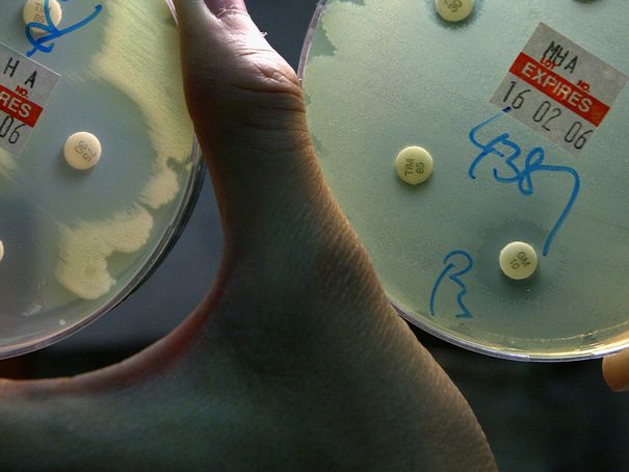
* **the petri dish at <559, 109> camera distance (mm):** 220
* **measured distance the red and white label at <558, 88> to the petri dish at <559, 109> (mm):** 4
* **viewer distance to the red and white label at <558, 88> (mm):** 220
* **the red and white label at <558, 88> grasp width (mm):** 19
